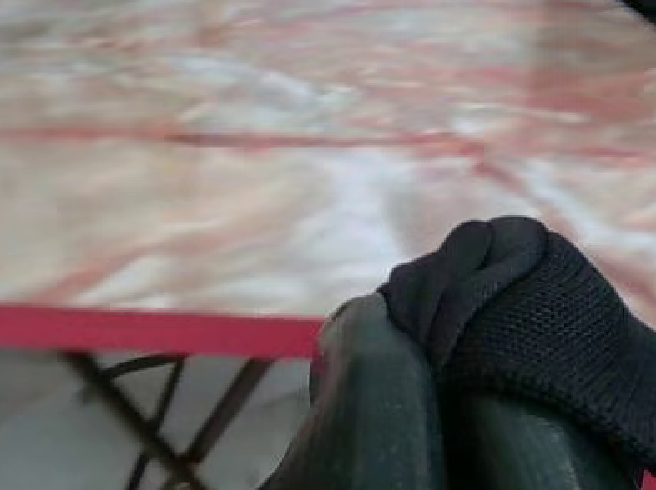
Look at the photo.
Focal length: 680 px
[INFO] more distant of the surface at (571, 264) / the surface at (307, 152): surface at (307, 152)
[INFO] the surface at (272, 207) depth (millimeters): 255
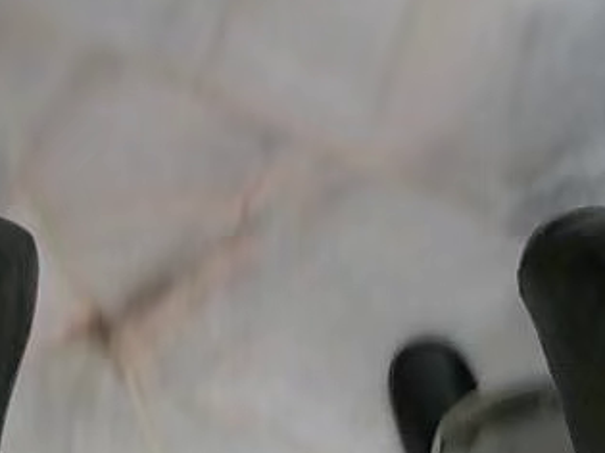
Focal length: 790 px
[INFO] more distant of the surface at (588, 244) / the surface at (350, 127): surface at (350, 127)
[INFO] the surface at (181, 308) depth (millimeters): 640
